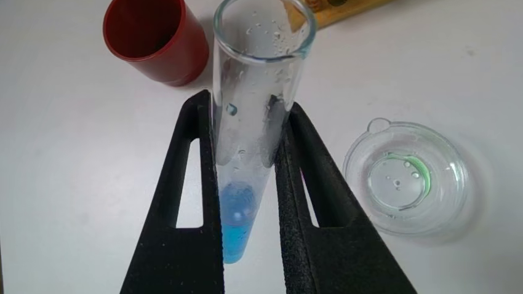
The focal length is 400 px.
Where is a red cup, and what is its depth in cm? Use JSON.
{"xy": [154, 34], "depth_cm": 42.8}
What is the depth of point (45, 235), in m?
0.441
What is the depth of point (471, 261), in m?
0.311
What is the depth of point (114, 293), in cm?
39.8
